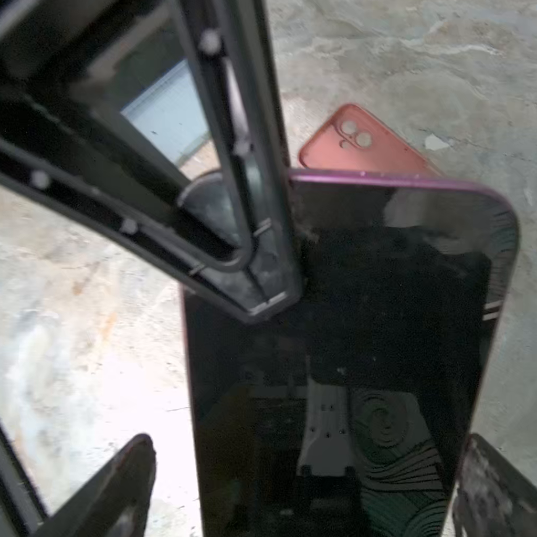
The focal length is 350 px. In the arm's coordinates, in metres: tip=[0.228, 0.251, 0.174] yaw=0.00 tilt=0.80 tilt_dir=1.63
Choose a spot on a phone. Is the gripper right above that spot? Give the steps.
Phone: at (353, 142)
Spot straight below the gripper: (298, 454)
Error right in the image ~ 0.039 m
Error up in the image ~ 0.203 m
Image right, in the arm's axes = (cos(yaw), sin(yaw)) = (cos(0.00), sin(0.00)) = (1.000, 0.000)
Image up, in the arm's axes = (-sin(yaw), cos(yaw)) = (0.000, 1.000)
Move = error right * image right + error up * image up = 0.039 * (1.000, 0.000) + 0.203 * (0.000, 1.000) = (0.039, 0.203) m
New position = tip + move = (0.228, 0.251) + (0.039, 0.203) = (0.267, 0.454) m
Length of the move = sqrt(0.039**2 + 0.203**2) = 0.207 m
Lined up (within 0.02 m)? 0.207 >= 0.02, so no
